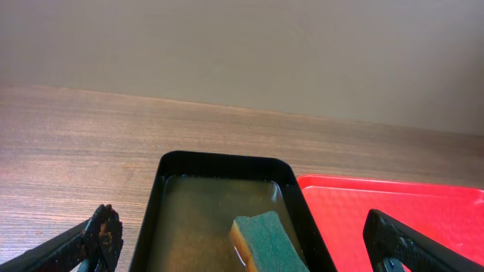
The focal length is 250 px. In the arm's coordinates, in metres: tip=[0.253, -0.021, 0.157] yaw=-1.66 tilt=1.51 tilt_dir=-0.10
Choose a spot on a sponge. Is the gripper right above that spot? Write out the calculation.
Sponge: pixel (266, 250)
Going straight down, the gripper lands: below the image
Gap right in the image ≈ 0.049 m
Gap up in the image ≈ 0.091 m
Image right, in the arm's axes = (cos(yaw), sin(yaw)) = (cos(-1.66), sin(-1.66)) = (-0.089, -0.996)
Image up, in the arm's axes = (-sin(yaw), cos(yaw)) = (0.996, -0.089)
Move = gap right · image right + gap up · image up = 0.049 · (-0.089, -0.996) + 0.091 · (0.996, -0.089) = (0.086, -0.057) m
Target = tip + move = (0.253, -0.021) + (0.086, -0.057) = (0.339, -0.078) m
Distance to move = √(0.086² + (-0.057)²) = 0.103 m
Lined up (within 0.02 m)? 0.103 ≥ 0.02, so no
